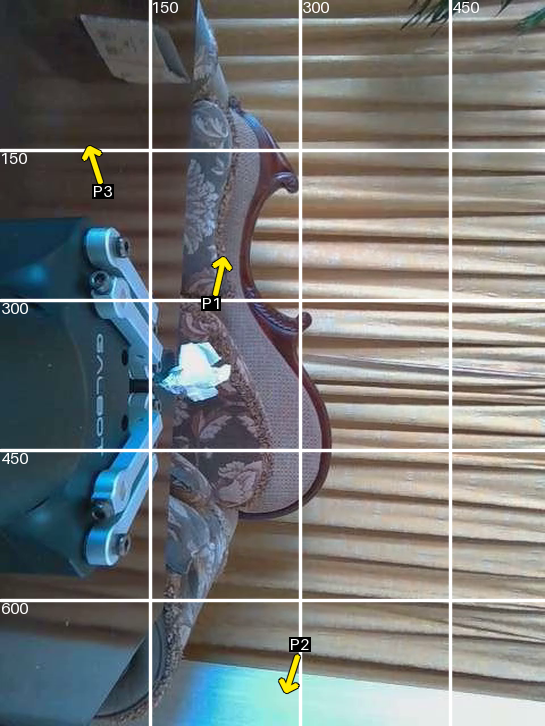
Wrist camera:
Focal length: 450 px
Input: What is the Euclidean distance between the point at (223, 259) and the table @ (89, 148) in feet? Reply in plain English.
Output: I'd say 4.2 ft.
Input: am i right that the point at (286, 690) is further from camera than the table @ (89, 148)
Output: yes
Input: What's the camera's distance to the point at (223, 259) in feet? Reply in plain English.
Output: Roughly 5.4 ft from the viewpoint.
